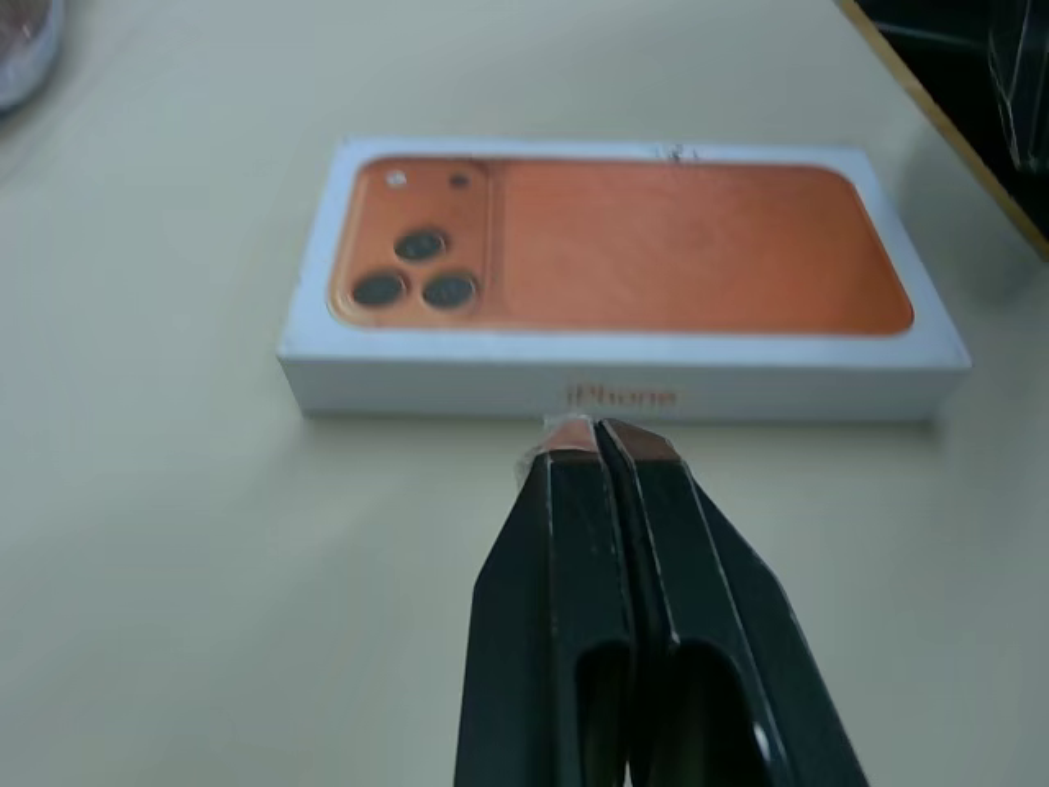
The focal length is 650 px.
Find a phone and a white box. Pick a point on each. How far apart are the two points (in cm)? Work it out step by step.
Phone: pixel (515, 245), depth ≈ 17.5 cm
White box: pixel (345, 368), depth ≈ 15.6 cm
Gap across the image ≈ 5.3 cm
Depth gap = 17.5 - 15.6 = 1.9 cm
Straight-line distance = √(gap across the image² + depth gap²) = √(5.3² + 1.9²) = 5.6 cm
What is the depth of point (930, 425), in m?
0.175
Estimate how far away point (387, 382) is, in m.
0.160
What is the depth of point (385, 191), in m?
0.186
